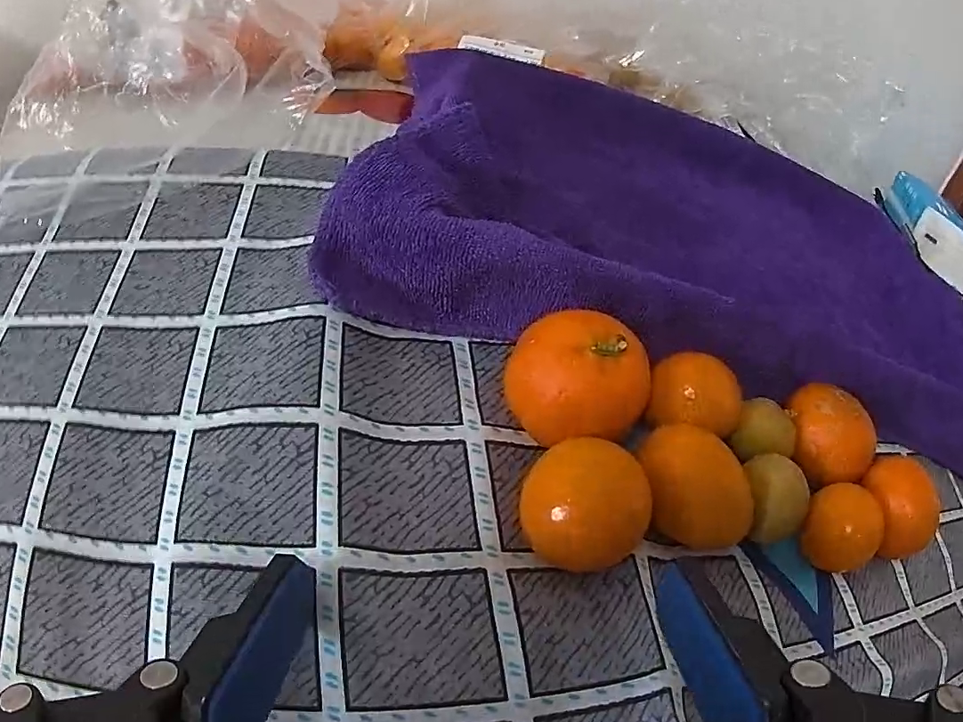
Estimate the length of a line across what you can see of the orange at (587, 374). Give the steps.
True span ≈ 4.1 cm
Endpoints: (504, 383), (648, 369)
Apparent span = √((648 - 504)² + (383 - 369)²) = 145 px
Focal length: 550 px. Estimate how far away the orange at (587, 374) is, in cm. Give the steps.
Distance = focal length × true span / apparent span = 550 × 4.1 / 145 = 15.6 cm
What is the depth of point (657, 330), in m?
0.17
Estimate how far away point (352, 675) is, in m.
0.11
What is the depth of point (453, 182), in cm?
16.8
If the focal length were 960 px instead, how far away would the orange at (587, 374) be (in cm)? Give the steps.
Distance = focal length × true span / apparent span = 960 × 4.1 / 145 = 27.1 cm
